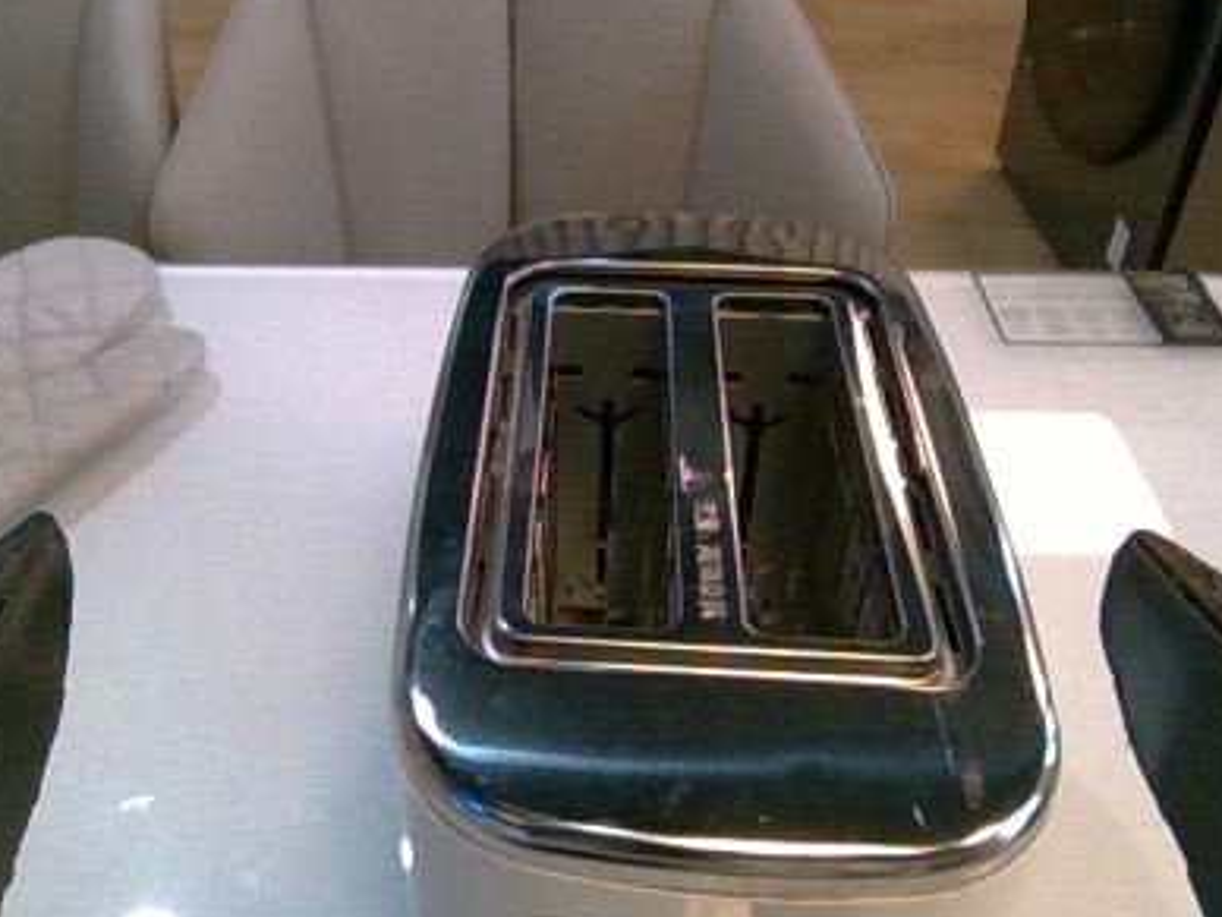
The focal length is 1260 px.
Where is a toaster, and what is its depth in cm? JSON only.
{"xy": [729, 745], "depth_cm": 26.8}
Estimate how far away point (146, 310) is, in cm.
71.6
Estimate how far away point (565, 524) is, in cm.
45.1
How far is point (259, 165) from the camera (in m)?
0.857
